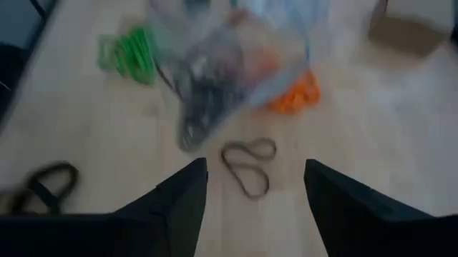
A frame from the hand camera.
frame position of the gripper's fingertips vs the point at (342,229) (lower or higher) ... higher
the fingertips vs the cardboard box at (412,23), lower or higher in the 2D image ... lower
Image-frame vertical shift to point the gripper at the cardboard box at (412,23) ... up
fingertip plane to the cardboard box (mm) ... 307
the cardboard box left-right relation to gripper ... right
